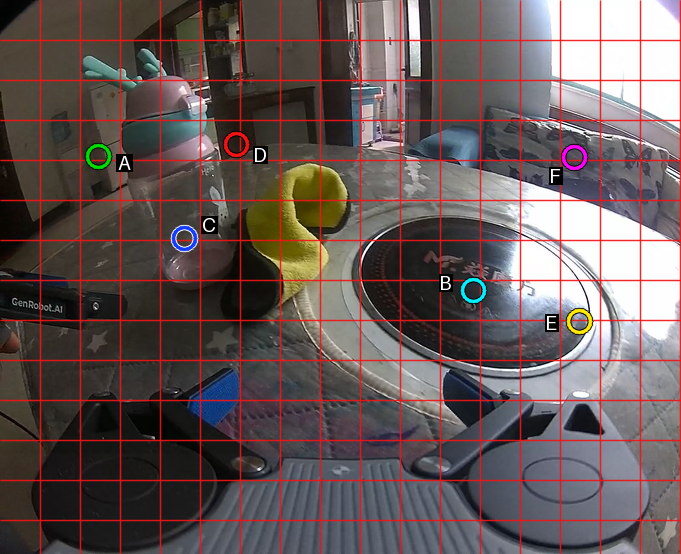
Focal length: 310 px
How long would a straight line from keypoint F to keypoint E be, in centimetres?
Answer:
172.8 cm
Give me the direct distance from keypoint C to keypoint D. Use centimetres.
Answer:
346.3 cm
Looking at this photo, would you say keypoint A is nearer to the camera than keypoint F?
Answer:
no
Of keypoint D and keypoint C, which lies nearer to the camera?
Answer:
keypoint C
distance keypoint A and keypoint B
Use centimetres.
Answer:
516.3 cm
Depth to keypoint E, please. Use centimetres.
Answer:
23.0 cm
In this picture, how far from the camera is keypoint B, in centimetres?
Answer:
27.2 cm
